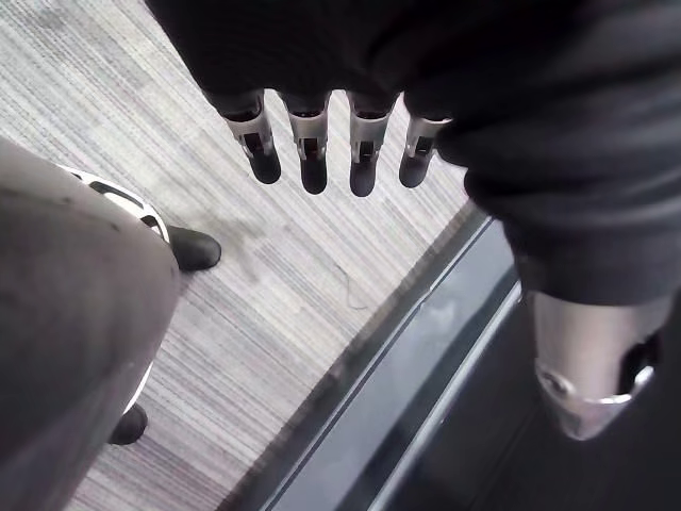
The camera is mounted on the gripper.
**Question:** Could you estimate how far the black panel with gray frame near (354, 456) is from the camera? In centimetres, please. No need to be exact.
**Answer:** 51 cm

